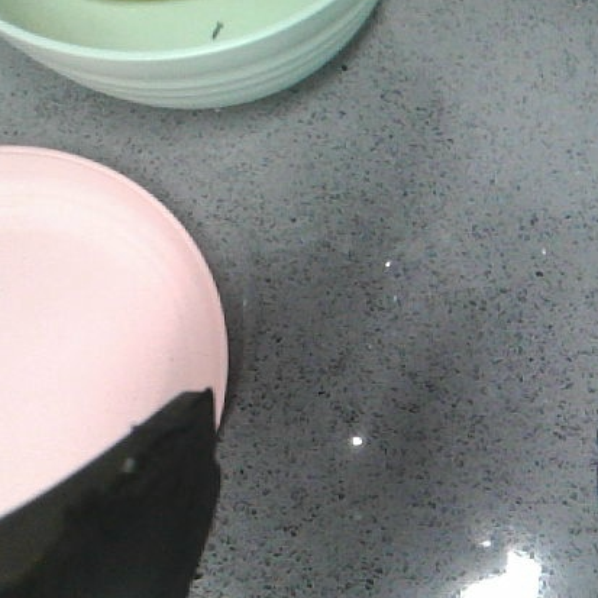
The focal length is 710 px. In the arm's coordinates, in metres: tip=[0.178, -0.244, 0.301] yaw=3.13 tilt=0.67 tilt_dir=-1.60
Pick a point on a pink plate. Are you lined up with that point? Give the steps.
Pink plate: pixel (81, 309)
Where the gripper would land if lowered straight down: (384, 490)
Error right in the image ~ -0.130 m
Error up in the image ~ 0.070 m
Image right, in the arm's axes = (cos(yaw), sin(yaw)) = (cos(3.13), sin(3.13)) = (-1.000, 0.012)
Image up, in the arm's axes = (-sin(yaw), cos(yaw)) = (-0.012, -1.000)
Move = error right * image right + error up * image up = -0.130 * (-1.000, 0.012) + 0.070 * (-0.012, -1.000) = (0.129, -0.072) m
Goal = tip + move = (0.178, -0.244) + (0.129, -0.072) = (0.307, -0.316) m
Distance to move = sqrt(0.129**2 + (-0.072)**2) = 0.148 m
Lined up (within 0.02 m)? 0.148 >= 0.02, so no
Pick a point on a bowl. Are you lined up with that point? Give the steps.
Bowl: pixel (233, 44)
Where the gripper would land if lowered straight down: (384, 490)
Error right in the image ~ -0.056 m
Error up in the image ~ 0.137 m
Image right, in the arm's axes = (cos(yaw), sin(yaw)) = (cos(3.13), sin(3.13)) = (-1.000, 0.012)
Image up, in the arm's axes = (-sin(yaw), cos(yaw)) = (-0.012, -1.000)
Move = error right * image right + error up * image up = -0.056 * (-1.000, 0.012) + 0.137 * (-0.012, -1.000) = (0.054, -0.138) m
Goal = tip + move = (0.178, -0.244) + (0.054, -0.138) = (0.232, -0.382) m
Distance to move = sqrt(0.054**2 + (-0.138)**2) = 0.148 m
Lined up (within 0.02 m)? 0.148 >= 0.02, so no
